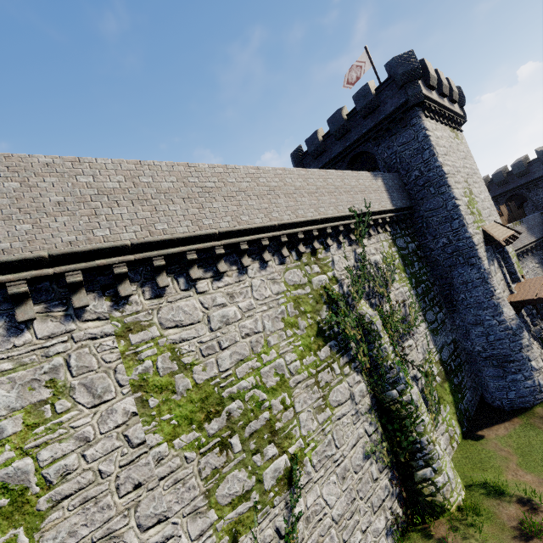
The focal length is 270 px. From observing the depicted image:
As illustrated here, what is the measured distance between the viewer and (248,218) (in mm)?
9898

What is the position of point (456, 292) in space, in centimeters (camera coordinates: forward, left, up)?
(1820, -1237, -139)

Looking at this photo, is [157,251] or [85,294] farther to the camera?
[157,251]

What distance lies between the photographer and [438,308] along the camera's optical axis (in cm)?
1820

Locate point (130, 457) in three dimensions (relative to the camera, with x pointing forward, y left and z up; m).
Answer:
(6.39, 3.33, -4.39)

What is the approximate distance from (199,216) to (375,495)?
12.3 m

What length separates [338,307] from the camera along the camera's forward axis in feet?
38.8

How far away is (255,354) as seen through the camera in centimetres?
912

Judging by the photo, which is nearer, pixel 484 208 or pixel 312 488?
pixel 312 488

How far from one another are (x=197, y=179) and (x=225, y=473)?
29.2 feet

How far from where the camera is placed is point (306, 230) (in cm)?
1177

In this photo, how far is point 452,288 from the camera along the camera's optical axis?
18422 mm

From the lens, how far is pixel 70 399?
19.9 ft

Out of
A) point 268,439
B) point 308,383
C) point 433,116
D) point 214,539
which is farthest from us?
point 433,116

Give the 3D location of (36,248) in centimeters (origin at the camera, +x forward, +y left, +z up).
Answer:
(604, 522, 52)

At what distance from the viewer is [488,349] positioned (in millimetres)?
16859

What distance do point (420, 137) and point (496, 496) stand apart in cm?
1943

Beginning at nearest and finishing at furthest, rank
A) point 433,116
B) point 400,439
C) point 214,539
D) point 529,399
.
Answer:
1. point 214,539
2. point 400,439
3. point 529,399
4. point 433,116

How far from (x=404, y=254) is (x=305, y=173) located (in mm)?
9072

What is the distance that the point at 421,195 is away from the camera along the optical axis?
1866 centimetres

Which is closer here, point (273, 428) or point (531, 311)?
point (273, 428)

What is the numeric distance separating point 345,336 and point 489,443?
36.6 ft

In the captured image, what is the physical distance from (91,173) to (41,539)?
7986 mm
